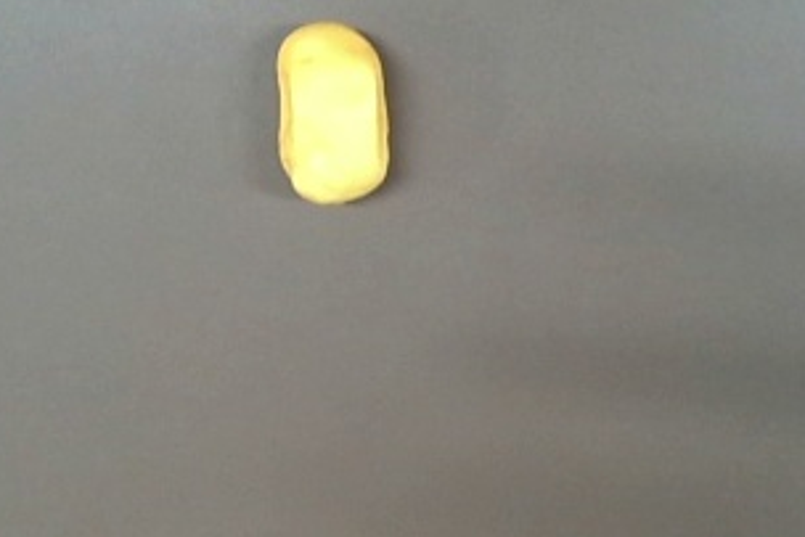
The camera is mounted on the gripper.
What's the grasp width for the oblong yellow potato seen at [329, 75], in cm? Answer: Approximately 5.1 cm.
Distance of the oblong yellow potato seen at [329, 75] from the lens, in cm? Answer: Approximately 50.0 cm.
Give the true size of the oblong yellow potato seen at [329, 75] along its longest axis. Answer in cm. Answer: Approximately 8.9 cm.
